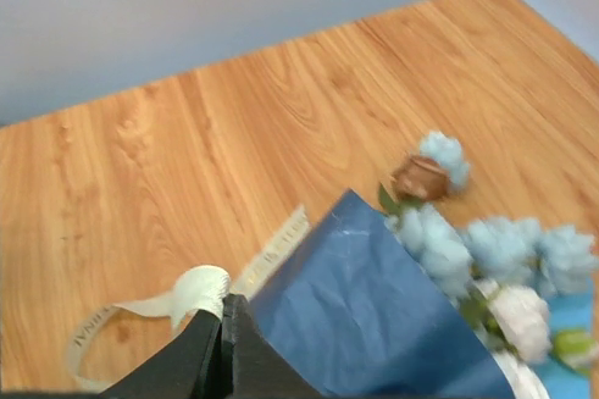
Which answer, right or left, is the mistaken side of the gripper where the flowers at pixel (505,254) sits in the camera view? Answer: left
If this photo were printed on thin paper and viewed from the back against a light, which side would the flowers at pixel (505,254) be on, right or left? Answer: left
